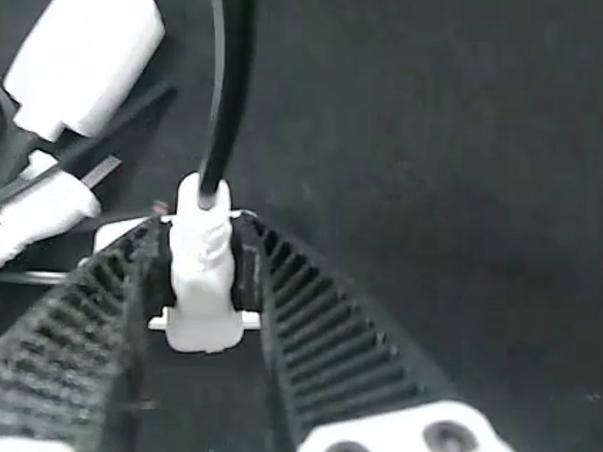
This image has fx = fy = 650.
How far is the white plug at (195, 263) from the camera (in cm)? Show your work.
Physical size ≈ 1.1 cm
Edge pixels: (173, 263), (234, 263)
Apparent size = 234 − 173 = 61 px
Distance from the camera = focal length × physical size ÷ apparent size = 650 × 1.1 ÷ 61 = 11.7 cm
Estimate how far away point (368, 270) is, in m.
0.19
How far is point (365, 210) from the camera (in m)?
0.20
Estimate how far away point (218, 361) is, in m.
0.19
